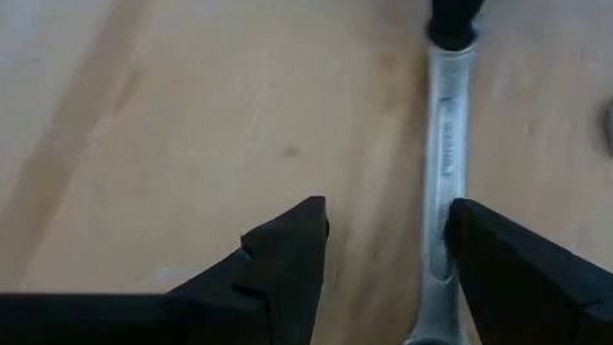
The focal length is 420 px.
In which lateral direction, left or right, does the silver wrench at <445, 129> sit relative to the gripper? right
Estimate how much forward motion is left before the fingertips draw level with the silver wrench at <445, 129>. approx. 15 millimeters
